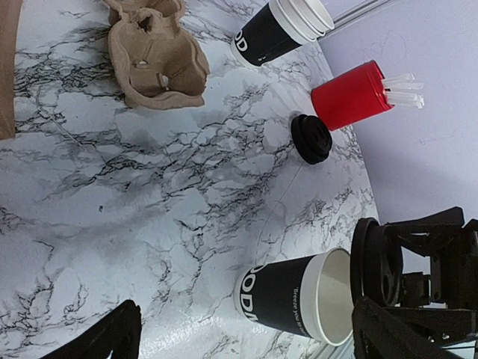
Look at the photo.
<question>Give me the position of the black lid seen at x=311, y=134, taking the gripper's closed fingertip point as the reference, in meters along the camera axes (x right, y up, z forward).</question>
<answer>(0.110, 0.135, 0.306)</answer>
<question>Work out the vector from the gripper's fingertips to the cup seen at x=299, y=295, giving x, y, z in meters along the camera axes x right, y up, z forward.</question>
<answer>(0.042, -0.033, 0.086)</answer>
